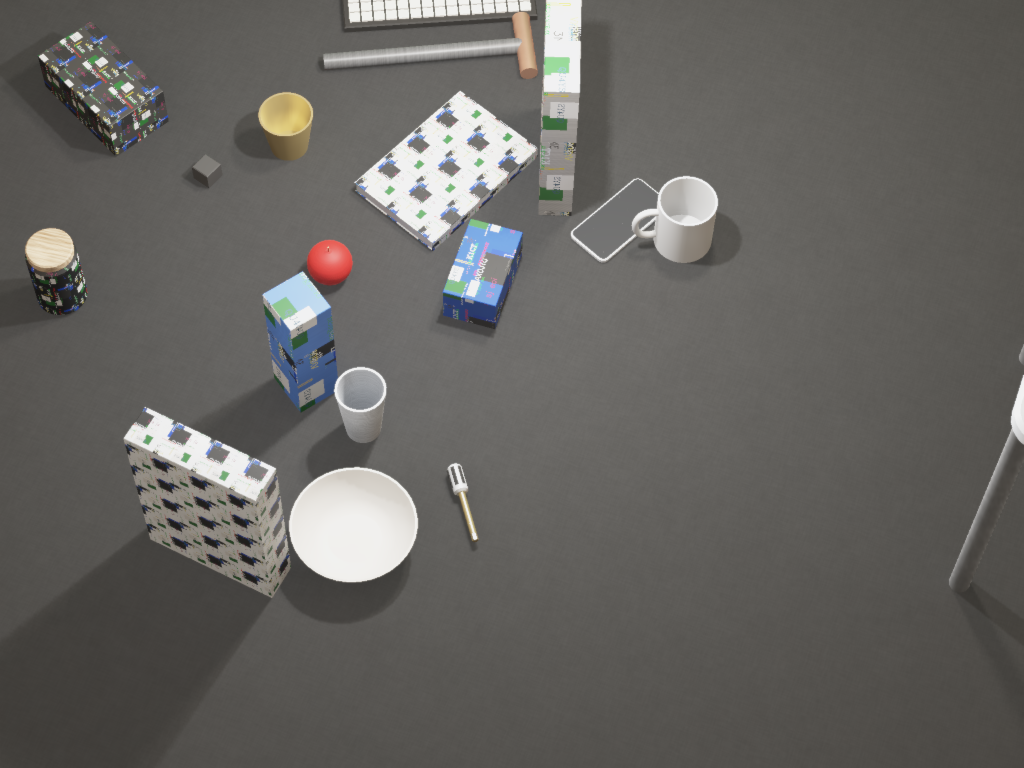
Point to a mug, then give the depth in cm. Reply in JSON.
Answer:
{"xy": [682, 219], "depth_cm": 342.1}

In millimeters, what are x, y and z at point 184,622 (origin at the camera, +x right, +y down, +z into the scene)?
(-437, 318, 3087)

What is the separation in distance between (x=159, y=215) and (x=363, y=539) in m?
0.62

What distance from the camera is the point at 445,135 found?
11.383ft

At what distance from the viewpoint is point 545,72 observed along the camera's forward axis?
3183 mm

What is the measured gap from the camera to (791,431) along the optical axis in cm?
324.8

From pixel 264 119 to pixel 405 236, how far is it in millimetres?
276

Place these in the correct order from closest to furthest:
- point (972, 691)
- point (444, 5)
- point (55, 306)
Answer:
point (972, 691), point (55, 306), point (444, 5)

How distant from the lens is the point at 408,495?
3.13 m

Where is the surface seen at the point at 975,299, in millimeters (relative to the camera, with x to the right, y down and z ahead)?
(674, -123, 3363)

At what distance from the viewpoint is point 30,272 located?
3247 millimetres

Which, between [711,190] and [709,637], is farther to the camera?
[711,190]

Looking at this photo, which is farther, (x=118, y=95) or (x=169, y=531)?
(x=118, y=95)

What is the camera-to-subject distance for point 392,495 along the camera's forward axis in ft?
10.35

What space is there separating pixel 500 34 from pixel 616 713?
1138 mm

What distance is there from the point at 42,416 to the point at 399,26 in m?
0.85

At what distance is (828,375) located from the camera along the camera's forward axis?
3.29m

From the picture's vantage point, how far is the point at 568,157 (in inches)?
129.87
